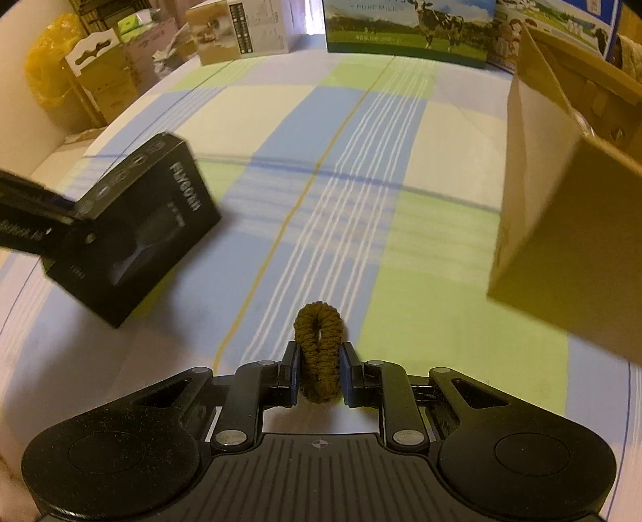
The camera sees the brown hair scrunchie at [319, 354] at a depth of 14.0 cm.
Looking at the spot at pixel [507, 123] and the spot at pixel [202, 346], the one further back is the spot at pixel [507, 123].
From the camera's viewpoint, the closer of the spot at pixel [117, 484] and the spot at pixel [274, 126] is the spot at pixel [117, 484].
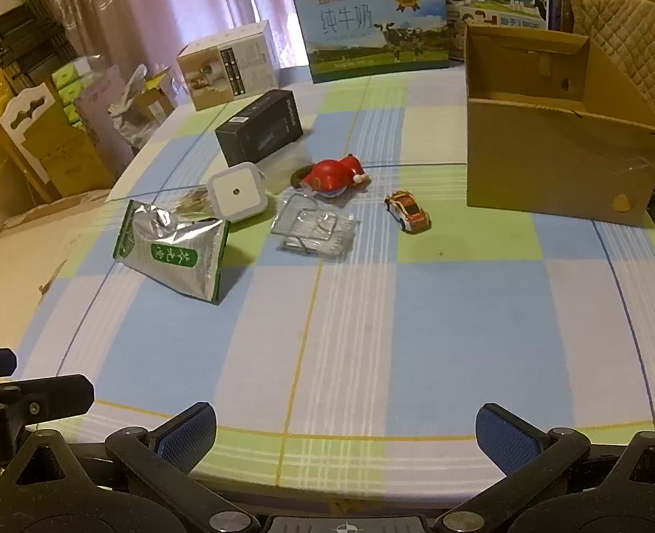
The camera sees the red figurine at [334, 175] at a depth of 45.0 cm.
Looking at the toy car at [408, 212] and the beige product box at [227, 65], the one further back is the beige product box.
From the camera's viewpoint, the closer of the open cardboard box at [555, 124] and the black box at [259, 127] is the open cardboard box.
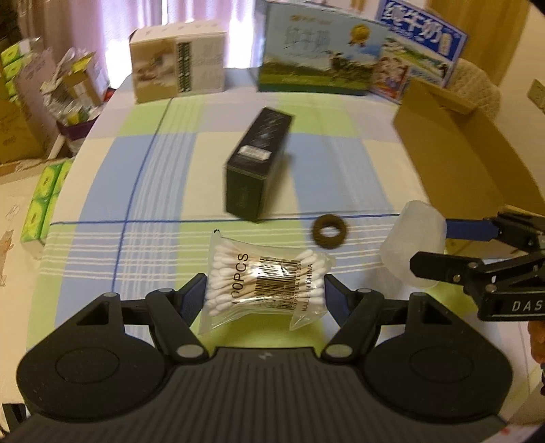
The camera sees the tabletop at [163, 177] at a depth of 32.9 cm.
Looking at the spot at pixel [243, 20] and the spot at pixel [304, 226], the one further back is the spot at pixel [243, 20].
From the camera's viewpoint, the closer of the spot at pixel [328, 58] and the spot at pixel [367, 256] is the spot at pixel [367, 256].
